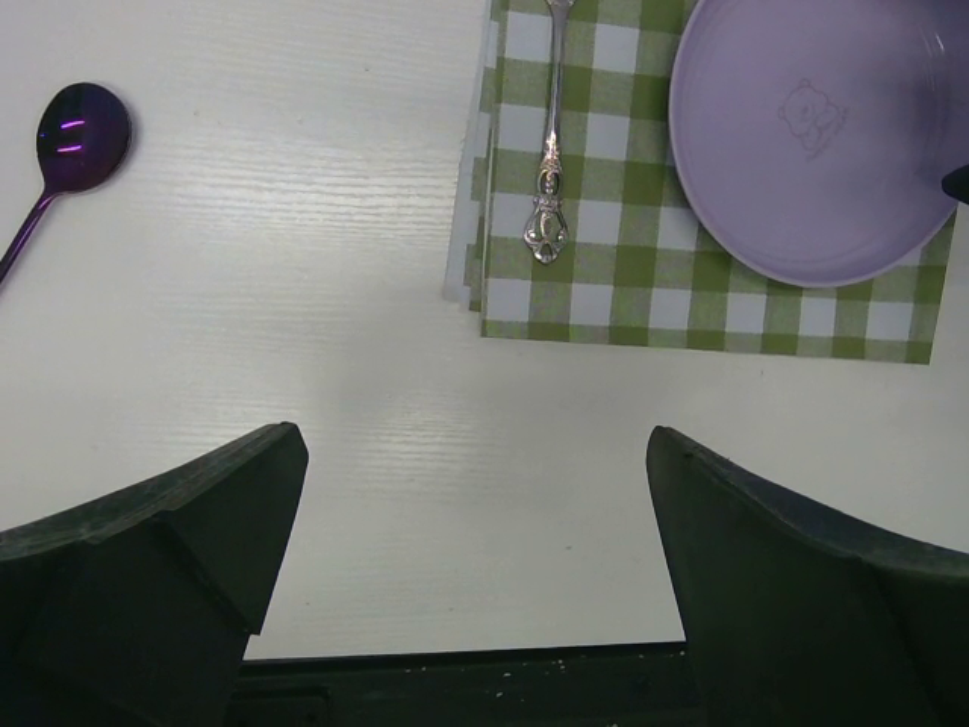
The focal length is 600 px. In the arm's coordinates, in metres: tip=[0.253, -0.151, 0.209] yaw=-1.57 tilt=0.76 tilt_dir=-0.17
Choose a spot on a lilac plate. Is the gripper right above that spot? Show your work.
Lilac plate: at (819, 124)
Where the gripper would land: (431, 347)
Gap right in the image ≈ 0.232 m
Gap up in the image ≈ 0.132 m
Image right, in the arm's axes = (cos(yaw), sin(yaw)) = (cos(-1.57), sin(-1.57)) = (0.001, -1.000)
Image up, in the arm's axes = (-sin(yaw), cos(yaw)) = (1.000, 0.001)
Move = gap right × image right + gap up × image up = 0.232 × (0.001, -1.000) + 0.132 × (1.000, 0.001) = (0.132, -0.232) m
Goal = tip + move = (0.253, -0.151) + (0.132, -0.232) = (0.385, -0.383) m
Distance to move = √(0.132² + (-0.232)²) = 0.267 m
Lined up (within 0.02 m)? 0.267 ≥ 0.02, so no
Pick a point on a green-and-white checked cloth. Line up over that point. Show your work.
Green-and-white checked cloth: at (641, 279)
Where the gripper would land: (431, 347)
Gap right in the image ≈ 0.125 m
Gap up in the image ≈ 0.040 m
Image right, in the arm's axes = (cos(yaw), sin(yaw)) = (cos(-1.57), sin(-1.57)) = (0.001, -1.000)
Image up, in the arm's axes = (-sin(yaw), cos(yaw)) = (1.000, 0.001)
Move = gap right × image right + gap up × image up = 0.125 × (0.001, -1.000) + 0.040 × (1.000, 0.001) = (0.040, -0.125) m
Goal = tip + move = (0.253, -0.151) + (0.040, -0.125) = (0.293, -0.276) m
Distance to move = √(0.040² + (-0.125)²) = 0.131 m
Lined up before moving (within 0.02 m)? 0.131 ≥ 0.02, so no
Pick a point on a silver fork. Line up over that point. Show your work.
Silver fork: at (547, 230)
Where the gripper would land: (431, 347)
Gap right in the image ≈ 0.067 m
Gap up in the image ≈ 0.067 m
Image right, in the arm's axes = (cos(yaw), sin(yaw)) = (cos(-1.57), sin(-1.57)) = (0.001, -1.000)
Image up, in the arm's axes = (-sin(yaw), cos(yaw)) = (1.000, 0.001)
Move = gap right × image right + gap up × image up = 0.067 × (0.001, -1.000) + 0.067 × (1.000, 0.001) = (0.067, -0.067) m
Goal = tip + move = (0.253, -0.151) + (0.067, -0.067) = (0.320, -0.218) m
Distance to move = √(0.067² + (-0.067)²) = 0.095 m
Lined up before moving (within 0.02 m)? 0.095 ≥ 0.02, so no
